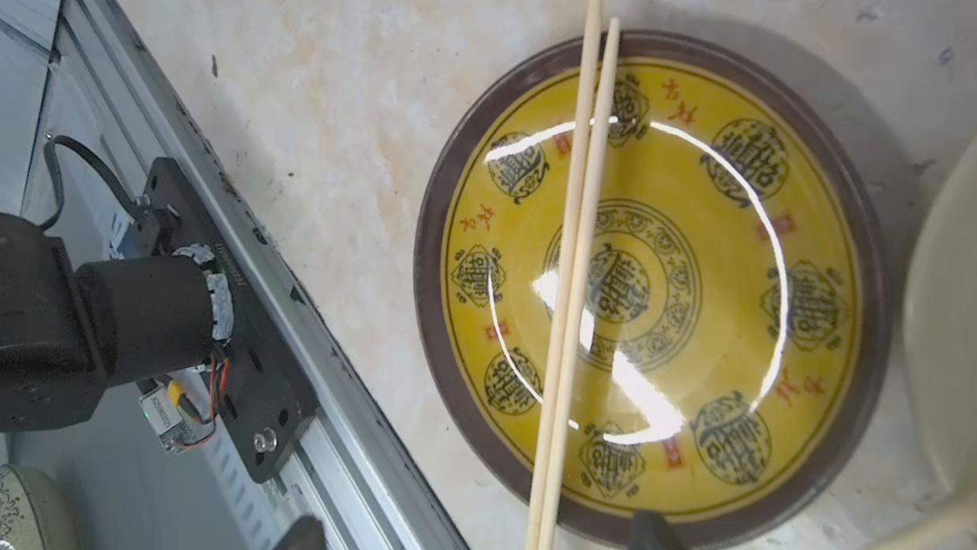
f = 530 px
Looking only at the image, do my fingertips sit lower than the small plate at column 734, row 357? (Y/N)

Y

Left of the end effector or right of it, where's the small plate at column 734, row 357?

Right

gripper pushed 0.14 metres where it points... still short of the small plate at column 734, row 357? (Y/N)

N

